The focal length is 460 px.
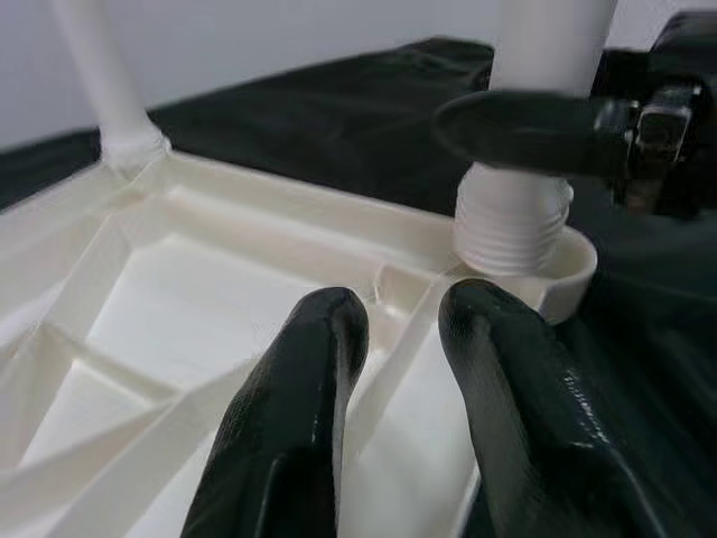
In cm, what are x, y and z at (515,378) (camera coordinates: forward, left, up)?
(6.4, -2.2, -1.6)

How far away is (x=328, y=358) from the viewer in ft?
0.227

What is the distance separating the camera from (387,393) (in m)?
0.195

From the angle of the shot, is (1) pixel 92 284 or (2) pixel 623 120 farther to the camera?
(1) pixel 92 284

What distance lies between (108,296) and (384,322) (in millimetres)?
175

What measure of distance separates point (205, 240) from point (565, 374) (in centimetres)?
28.9

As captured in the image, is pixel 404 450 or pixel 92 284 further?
pixel 92 284

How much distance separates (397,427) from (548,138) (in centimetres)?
12.4

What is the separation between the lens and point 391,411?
0.629 feet

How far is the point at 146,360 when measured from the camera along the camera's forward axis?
0.237 m

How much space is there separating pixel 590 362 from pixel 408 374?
0.103 m

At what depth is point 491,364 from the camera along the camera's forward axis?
0.072 metres

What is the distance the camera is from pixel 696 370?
230mm

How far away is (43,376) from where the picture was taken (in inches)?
9.06

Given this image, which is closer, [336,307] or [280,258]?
[336,307]

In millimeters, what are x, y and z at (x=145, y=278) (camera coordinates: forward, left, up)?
(293, 140, -7)

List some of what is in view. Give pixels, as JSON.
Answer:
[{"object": "corner socket", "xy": [569, 286]}]

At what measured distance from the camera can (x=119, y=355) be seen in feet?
0.787
